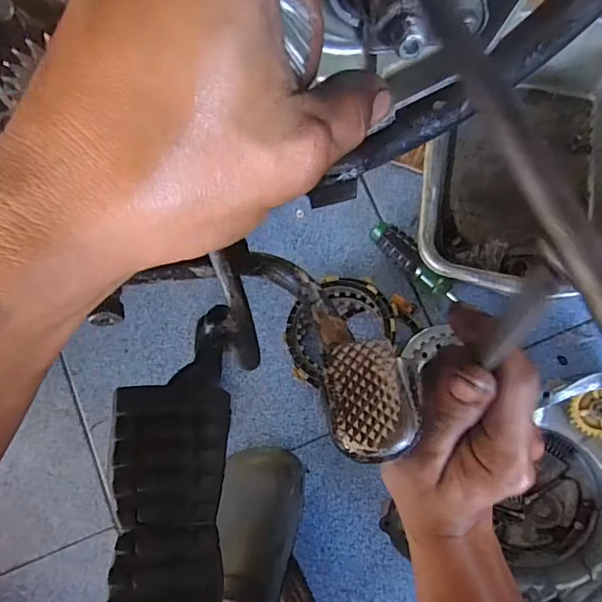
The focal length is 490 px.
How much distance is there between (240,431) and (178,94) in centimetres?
46.0

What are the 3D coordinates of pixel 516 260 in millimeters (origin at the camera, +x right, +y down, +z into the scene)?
(236, -43, 522)

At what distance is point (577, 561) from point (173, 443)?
43.1cm

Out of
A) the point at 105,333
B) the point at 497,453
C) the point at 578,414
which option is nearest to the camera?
the point at 497,453

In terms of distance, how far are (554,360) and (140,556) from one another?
18.37 inches

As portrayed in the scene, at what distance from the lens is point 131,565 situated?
18.5 cm

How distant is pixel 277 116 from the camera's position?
12.8 centimetres

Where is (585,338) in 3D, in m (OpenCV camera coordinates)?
(0.310, 0.042, 0.511)

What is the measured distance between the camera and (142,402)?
21.3cm

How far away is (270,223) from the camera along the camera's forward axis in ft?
1.91

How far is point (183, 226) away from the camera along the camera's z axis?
126 millimetres

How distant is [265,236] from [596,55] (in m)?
0.40

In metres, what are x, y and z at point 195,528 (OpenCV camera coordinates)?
(-0.043, 0.094, 0.198)

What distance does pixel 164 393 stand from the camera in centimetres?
21.4

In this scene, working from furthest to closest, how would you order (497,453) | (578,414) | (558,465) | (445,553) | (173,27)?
(558,465) > (578,414) > (445,553) > (497,453) > (173,27)

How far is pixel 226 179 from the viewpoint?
124mm

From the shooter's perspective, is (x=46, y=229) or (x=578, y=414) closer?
(x=46, y=229)

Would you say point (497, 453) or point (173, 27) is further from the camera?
point (497, 453)

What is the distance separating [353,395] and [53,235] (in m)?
0.14

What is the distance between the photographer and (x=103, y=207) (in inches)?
4.53

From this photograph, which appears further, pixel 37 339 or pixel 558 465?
pixel 558 465

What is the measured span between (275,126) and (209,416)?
0.13 metres

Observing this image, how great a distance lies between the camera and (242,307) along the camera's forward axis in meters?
0.35
